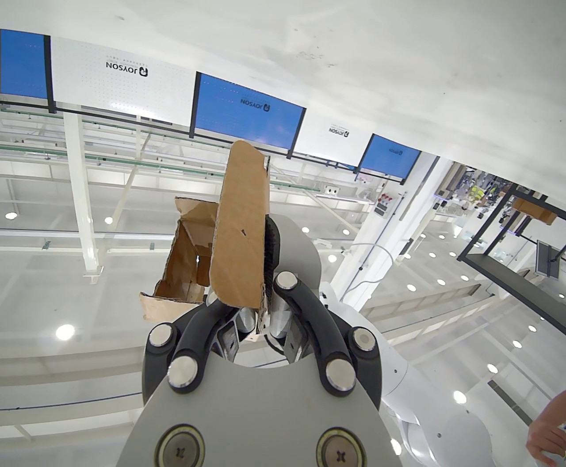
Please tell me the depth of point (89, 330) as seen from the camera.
9.7 ft

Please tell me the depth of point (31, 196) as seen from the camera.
12.0 ft

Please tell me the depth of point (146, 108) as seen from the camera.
6.8 ft

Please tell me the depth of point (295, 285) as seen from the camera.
0.3 ft

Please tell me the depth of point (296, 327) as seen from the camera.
0.3 ft

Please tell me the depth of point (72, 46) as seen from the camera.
5.4 ft

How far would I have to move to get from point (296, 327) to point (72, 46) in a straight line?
9.0 ft

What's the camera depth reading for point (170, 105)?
6.9 ft

